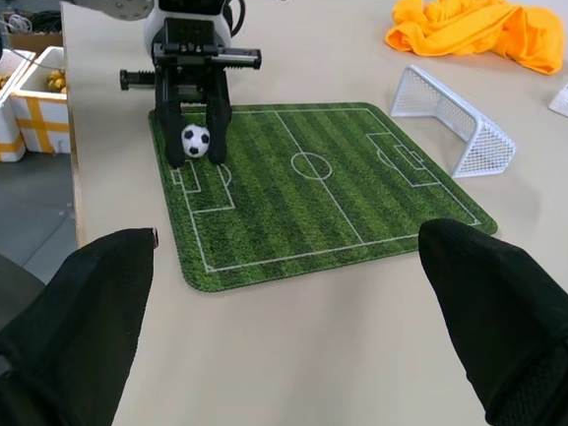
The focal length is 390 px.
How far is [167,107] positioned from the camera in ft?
0.895

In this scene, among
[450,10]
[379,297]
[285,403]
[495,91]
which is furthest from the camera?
[450,10]

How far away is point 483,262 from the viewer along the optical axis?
2.99 inches

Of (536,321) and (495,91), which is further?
(495,91)

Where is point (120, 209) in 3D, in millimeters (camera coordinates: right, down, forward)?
(-103, -3, 240)

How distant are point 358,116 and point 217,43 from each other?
161 millimetres

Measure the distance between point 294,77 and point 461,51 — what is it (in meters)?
0.328

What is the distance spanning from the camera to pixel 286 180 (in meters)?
0.289

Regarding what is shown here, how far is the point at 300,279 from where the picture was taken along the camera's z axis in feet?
0.736

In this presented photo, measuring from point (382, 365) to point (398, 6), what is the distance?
0.598 metres

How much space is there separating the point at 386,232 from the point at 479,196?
0.110 m

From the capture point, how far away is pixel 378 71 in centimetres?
49.2

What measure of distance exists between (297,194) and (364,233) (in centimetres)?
5.5

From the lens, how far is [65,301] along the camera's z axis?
6.2 centimetres

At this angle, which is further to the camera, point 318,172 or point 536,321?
point 318,172

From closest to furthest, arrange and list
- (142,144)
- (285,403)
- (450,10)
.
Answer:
1. (285,403)
2. (142,144)
3. (450,10)

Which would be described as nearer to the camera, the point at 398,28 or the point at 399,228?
the point at 399,228

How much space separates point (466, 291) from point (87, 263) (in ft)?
0.250

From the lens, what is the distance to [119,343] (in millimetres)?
76

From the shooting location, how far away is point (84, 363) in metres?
0.063

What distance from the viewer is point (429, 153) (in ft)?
1.173

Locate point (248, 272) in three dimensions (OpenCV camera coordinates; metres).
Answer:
(-0.020, 0.033, 0.220)

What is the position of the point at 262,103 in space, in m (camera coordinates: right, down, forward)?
(-0.021, -0.106, 0.373)
